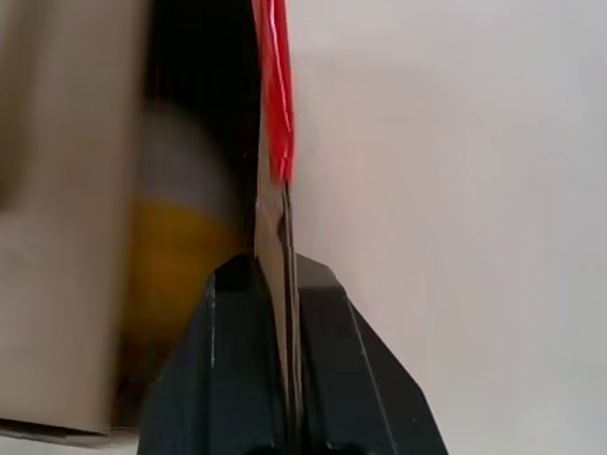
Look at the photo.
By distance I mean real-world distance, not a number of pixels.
point-to-point distance the spot at 9,426–the spot at 73,419: 2 cm
sensor-to-spot at 73,419 distance: 11 cm
the spot at 9,426 depth from viewpoint: 12 cm
